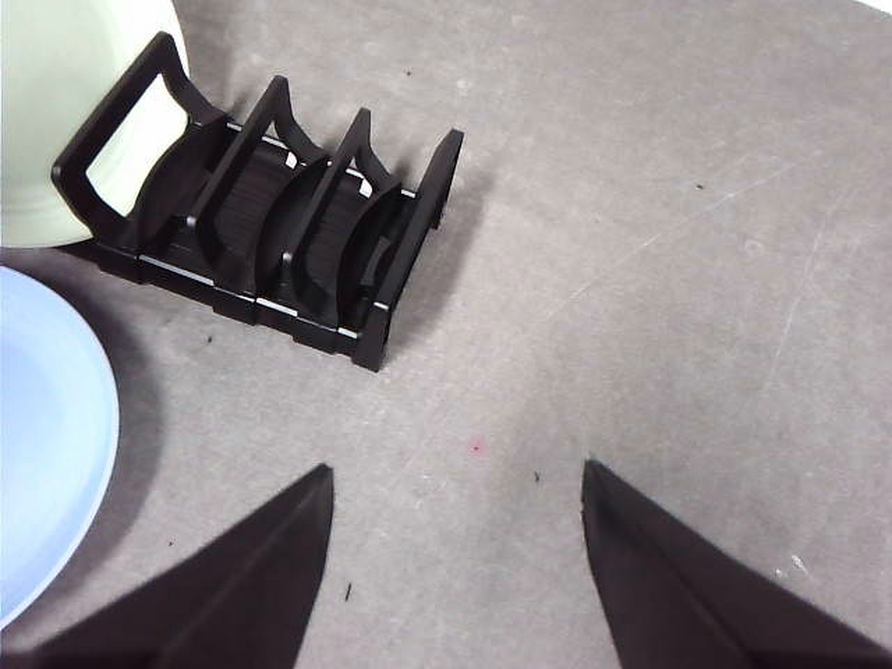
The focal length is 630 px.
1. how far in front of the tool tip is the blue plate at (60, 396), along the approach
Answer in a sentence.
The gripper's remaining advance to be level with the blue plate at (60, 396) is 173mm.
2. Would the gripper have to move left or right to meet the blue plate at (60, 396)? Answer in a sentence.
From the hand's current position, the blue plate at (60, 396) is to the left.
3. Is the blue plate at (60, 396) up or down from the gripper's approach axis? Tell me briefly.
Move the gripper down.
